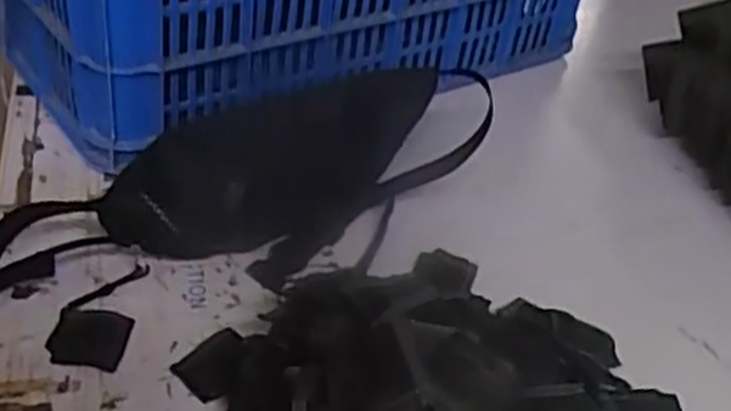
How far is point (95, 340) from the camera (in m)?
0.596
